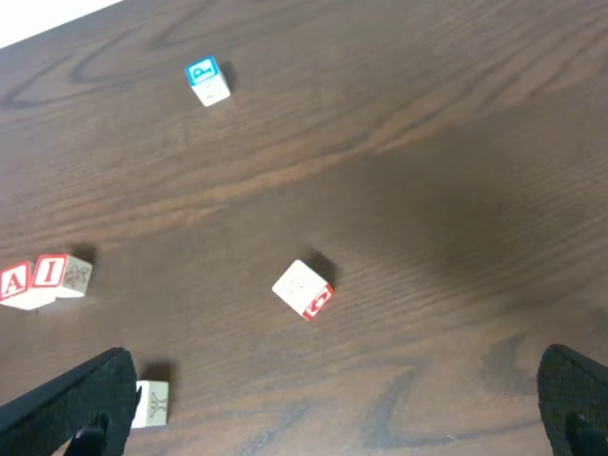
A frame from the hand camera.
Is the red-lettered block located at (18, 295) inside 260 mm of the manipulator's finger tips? no
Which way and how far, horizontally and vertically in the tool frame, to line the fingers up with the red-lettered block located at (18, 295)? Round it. Shift 0.27 m left and 0.12 m down.
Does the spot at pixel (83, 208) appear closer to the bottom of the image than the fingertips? No.
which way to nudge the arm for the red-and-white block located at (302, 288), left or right Hmm, left.
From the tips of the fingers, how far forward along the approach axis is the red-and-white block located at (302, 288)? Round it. Still 0.18 m.
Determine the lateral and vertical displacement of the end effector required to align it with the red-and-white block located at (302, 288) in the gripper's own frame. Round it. It's 0.02 m left and 0.09 m down.
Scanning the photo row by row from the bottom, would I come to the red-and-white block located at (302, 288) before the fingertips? No.
